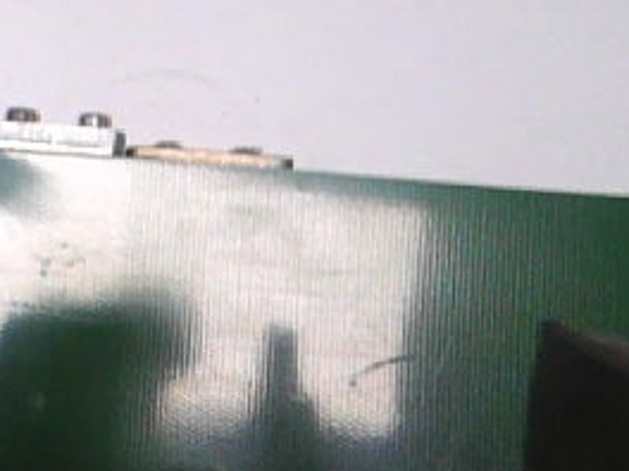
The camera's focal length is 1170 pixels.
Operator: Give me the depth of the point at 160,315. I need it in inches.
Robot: Estimated at 8.7 in.
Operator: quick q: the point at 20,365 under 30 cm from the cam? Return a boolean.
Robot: True
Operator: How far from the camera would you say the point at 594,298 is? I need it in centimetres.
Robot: I'd estimate 23.4 cm.
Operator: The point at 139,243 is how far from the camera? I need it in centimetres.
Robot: Estimated at 22.0 cm.
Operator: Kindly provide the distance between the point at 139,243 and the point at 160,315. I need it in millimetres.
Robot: It's about 14 mm.
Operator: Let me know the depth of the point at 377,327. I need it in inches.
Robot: Around 8.9 in.
